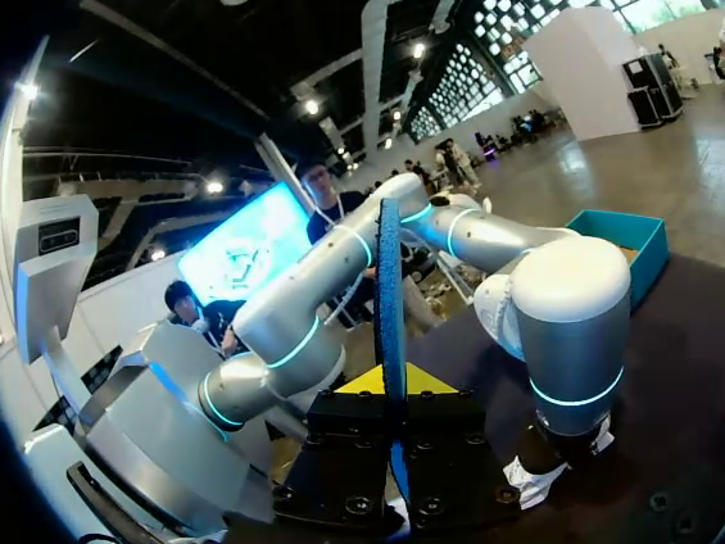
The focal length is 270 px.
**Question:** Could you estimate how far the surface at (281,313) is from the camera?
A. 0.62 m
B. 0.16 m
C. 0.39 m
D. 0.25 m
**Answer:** C. 0.39 m

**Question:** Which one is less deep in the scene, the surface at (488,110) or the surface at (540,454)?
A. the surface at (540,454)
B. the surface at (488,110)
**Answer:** A. the surface at (540,454)

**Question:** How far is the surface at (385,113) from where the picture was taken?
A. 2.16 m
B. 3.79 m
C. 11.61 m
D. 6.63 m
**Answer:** D. 6.63 m

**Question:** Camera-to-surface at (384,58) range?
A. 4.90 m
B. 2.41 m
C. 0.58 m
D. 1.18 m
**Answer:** A. 4.90 m

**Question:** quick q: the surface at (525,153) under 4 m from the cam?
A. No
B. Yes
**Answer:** A. No

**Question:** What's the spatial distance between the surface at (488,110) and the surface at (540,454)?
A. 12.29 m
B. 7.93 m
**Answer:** B. 7.93 m

